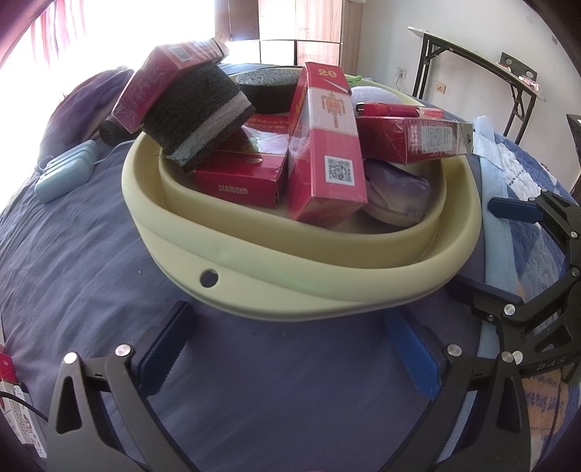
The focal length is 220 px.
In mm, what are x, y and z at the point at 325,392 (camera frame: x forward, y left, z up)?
(87, -17, -77)

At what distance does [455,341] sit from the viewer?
0.097 metres

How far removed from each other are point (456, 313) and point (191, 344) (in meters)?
0.160

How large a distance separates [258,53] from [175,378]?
199.9 cm

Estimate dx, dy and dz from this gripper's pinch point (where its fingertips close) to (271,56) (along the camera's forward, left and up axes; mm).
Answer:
(1210, 158, 1435)

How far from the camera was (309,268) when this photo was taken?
6.9 centimetres

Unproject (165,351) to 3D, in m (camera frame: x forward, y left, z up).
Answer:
(0.074, 0.053, -0.050)

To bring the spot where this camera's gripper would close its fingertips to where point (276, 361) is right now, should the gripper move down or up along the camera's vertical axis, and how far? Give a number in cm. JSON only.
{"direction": "down", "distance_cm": 2.9}

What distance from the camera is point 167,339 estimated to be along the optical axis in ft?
0.253

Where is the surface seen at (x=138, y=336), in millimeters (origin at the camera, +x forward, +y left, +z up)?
(96, 88, -59)

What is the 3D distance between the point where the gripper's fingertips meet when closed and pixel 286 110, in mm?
135

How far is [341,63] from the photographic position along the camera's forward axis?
120.9 cm

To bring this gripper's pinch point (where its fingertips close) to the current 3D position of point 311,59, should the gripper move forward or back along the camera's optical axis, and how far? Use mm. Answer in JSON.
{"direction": "forward", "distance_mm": 1128}

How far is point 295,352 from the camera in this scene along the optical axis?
0.100 meters

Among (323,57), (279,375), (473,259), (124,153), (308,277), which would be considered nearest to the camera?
(308,277)

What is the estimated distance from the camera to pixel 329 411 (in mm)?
80

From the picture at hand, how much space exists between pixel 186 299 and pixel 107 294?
2.48 inches

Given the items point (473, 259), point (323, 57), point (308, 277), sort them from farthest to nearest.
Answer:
point (323, 57) → point (473, 259) → point (308, 277)

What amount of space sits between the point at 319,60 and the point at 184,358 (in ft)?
5.808

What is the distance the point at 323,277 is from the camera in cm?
6.8

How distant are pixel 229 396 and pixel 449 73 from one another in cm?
198.5

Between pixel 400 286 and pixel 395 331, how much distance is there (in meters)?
0.046

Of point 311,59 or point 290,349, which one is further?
point 311,59

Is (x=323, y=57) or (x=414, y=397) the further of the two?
(x=323, y=57)

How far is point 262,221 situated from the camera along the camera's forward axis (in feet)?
0.282

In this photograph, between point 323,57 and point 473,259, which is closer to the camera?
point 473,259

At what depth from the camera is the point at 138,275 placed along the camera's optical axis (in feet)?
0.388
